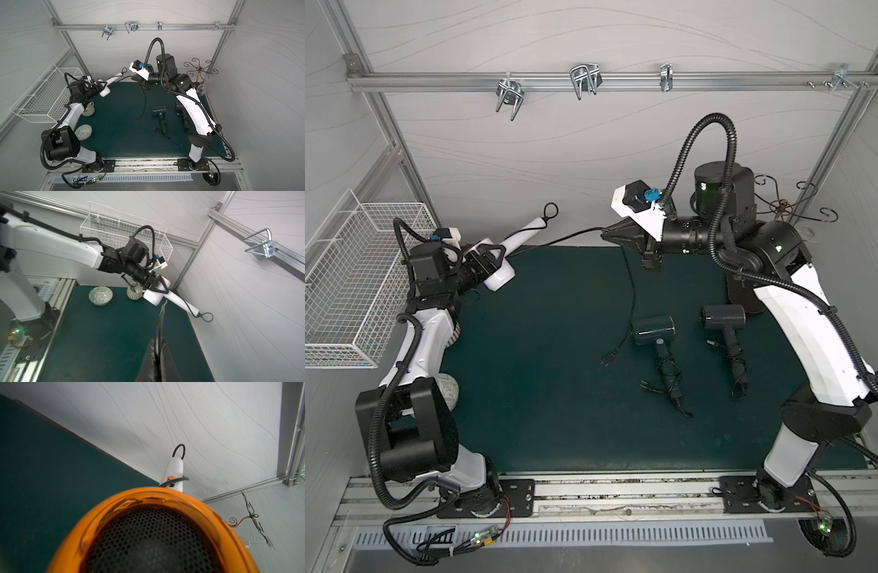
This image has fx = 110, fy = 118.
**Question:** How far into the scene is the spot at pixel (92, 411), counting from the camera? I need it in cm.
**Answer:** 29.2 centimeters

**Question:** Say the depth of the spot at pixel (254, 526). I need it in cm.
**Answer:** 68.1 centimeters

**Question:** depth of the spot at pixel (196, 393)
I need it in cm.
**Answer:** 27.5 centimeters

